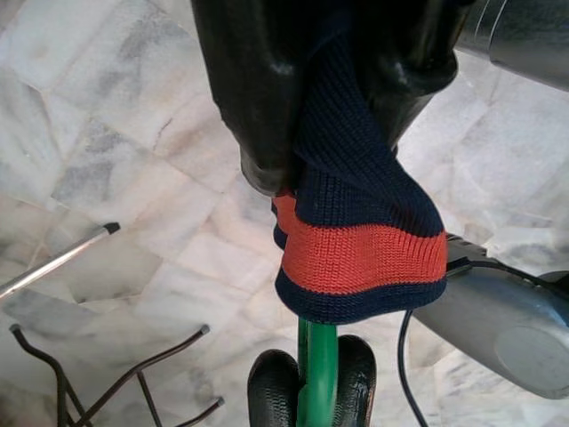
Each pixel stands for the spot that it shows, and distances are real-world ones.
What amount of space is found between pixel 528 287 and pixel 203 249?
87.6cm

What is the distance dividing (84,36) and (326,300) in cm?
89.2

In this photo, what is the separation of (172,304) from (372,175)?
1.175m

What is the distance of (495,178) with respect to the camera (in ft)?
3.237

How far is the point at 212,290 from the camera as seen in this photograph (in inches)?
44.21

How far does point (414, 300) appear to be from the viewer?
0.081 metres

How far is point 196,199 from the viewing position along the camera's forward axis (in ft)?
3.135

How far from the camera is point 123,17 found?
73.4 centimetres

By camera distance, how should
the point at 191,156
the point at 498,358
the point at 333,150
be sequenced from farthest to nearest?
the point at 191,156, the point at 498,358, the point at 333,150

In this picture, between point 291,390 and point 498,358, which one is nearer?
point 291,390

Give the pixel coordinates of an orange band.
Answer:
(364, 241)

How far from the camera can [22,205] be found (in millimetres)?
926

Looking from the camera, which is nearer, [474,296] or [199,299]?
[474,296]

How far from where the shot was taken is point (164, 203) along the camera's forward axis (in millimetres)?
948

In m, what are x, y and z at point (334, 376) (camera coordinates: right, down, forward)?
(0.013, 0.038, 0.086)

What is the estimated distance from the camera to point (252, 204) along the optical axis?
970 millimetres

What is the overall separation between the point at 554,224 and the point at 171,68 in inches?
46.31

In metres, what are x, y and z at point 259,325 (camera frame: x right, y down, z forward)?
(-0.079, 0.361, 1.213)
